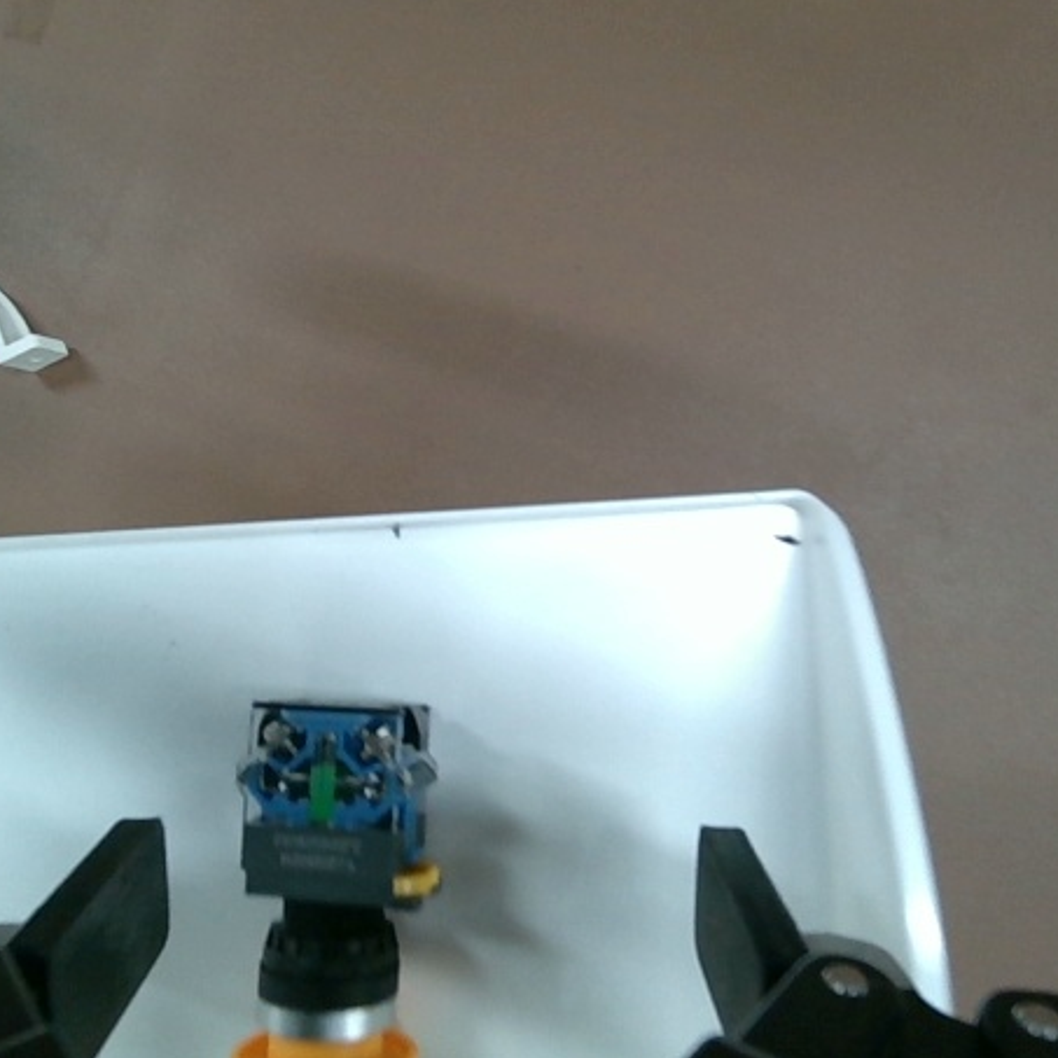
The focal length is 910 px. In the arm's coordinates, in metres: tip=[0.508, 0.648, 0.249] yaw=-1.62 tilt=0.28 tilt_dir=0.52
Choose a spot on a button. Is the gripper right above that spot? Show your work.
Button: pixel (328, 813)
Spot straight below the gripper: (482, 795)
Offset right in the image ≈ -0.028 m
Offset up in the image ≈ 0.002 m
Image right, in the arm's axes = (cos(yaw), sin(yaw)) = (cos(-1.62), sin(-1.62)) = (-0.049, -0.999)
Image up, in the arm's axes = (-sin(yaw), cos(yaw)) = (0.999, -0.049)
Move = offset right × image right + offset up × image up = -0.028 × (-0.049, -0.999) + 0.002 × (0.999, -0.049) = (0.003, 0.028) m
Target = tip + move = (0.508, 0.648) + (0.003, 0.028) = (0.511, 0.676) m
Distance to move = √(0.003² + 0.028²) = 0.028 m
Lined up (within 0.02 m)? 0.028 ≥ 0.02, so no
